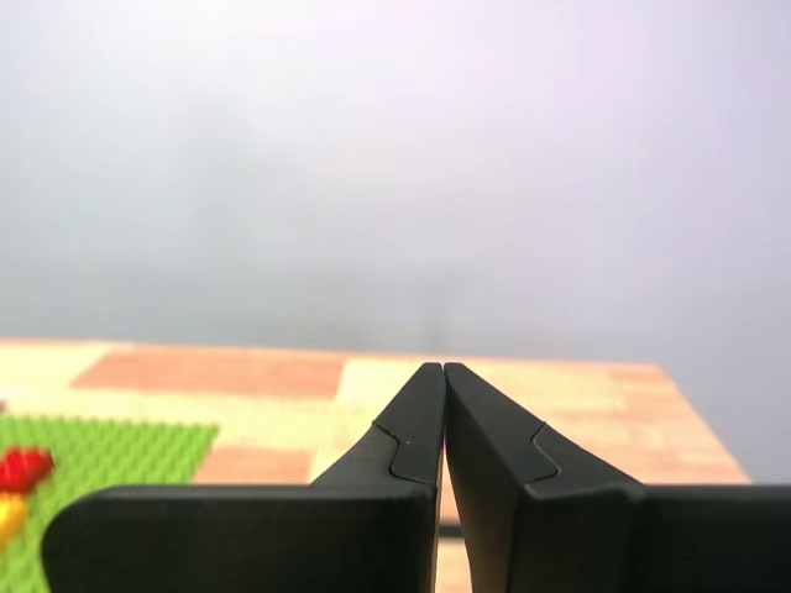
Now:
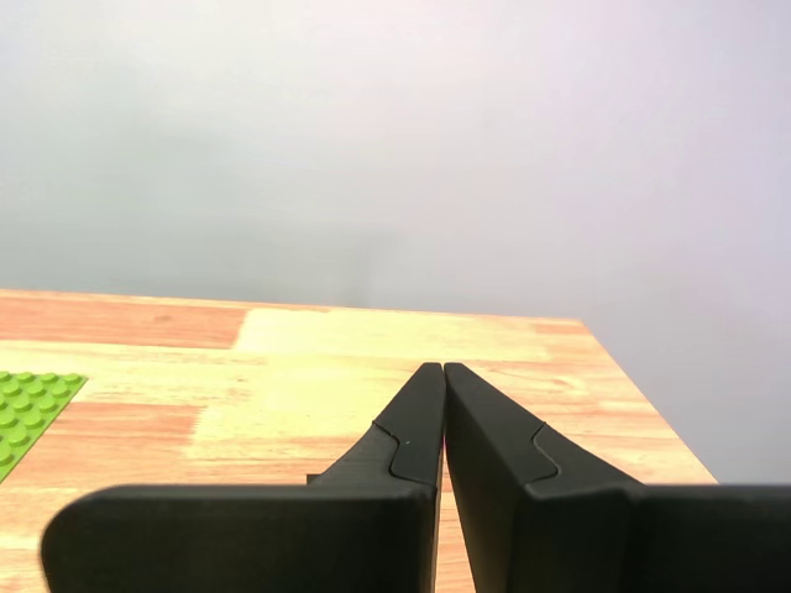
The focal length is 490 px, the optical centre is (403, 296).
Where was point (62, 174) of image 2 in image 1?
[179, 230]
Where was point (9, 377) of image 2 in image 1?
[163, 428]
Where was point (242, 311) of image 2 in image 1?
[340, 362]
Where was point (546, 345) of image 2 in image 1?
[623, 392]
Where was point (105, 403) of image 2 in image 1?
[237, 449]
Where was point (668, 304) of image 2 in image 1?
[763, 331]
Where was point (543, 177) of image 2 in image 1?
[619, 208]
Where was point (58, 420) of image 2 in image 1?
[204, 466]
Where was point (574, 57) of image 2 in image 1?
[647, 90]
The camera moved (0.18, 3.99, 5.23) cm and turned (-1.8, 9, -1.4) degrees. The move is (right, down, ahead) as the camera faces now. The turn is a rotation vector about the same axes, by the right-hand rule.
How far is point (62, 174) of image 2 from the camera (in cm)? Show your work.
Match in image 1: (179, 230)
Lens distortion: small
With the camera's turn undone = (179, 230) rotated by (1.8, -9, 1.4) degrees = (78, 200)
Disparity in y = 200 − 174 = 26 px
Pixels from centre = 200 − 296 = -96 px
Depth = (focal length × move down − pixels from centre × move ahead) / disparity = (490 × 3.99 − (-96) × 5.23) / 26 = (1955.1 − (-502.08)) / 26 = 2457.18 / 26 = 94.5 cm
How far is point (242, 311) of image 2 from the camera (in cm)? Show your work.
Match in image 1: (340, 362)
Lens distortion: small
With the camera's turn undone = (340, 362) rotated by (1.8, -9, 1.4) degrees = (258, 346)
Disparity in y = 346 − 311 = 35 px
Pixels from centre = 346 − 296 = 50 px
Depth = (focal length × move down − pixels from centre × move ahead) / disparity = (490 × 3.99 − 50 × 5.23) / 35 = (1955.1 − 261.5) / 35 = 1693.6 / 35 = 48.4 cm
